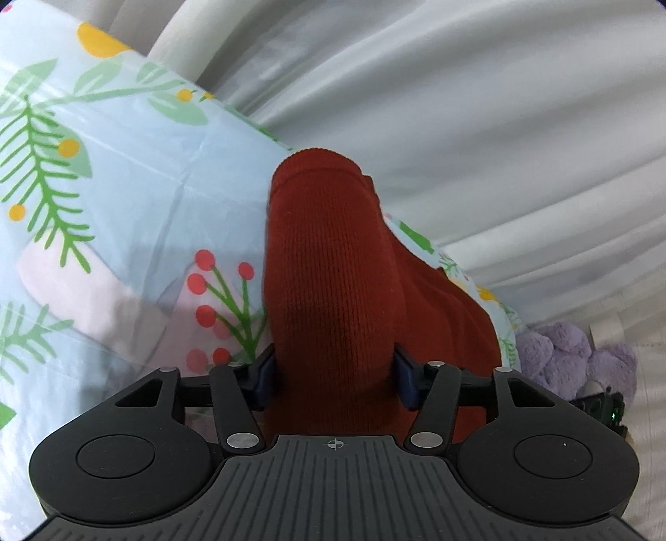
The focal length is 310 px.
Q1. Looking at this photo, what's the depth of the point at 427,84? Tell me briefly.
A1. I'd say 0.240 m.

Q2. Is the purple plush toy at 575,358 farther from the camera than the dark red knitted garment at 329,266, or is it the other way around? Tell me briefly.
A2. I think the purple plush toy.

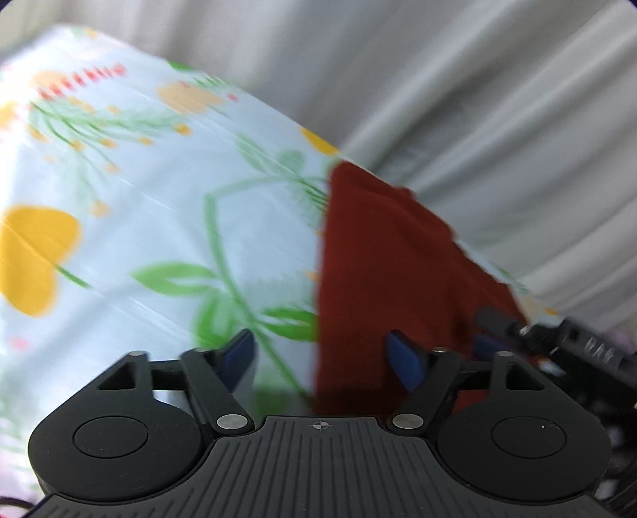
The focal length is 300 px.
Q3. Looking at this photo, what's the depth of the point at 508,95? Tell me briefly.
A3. I'd say 0.295 m.

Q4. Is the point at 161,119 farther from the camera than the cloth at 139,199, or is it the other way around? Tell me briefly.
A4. I think the point at 161,119.

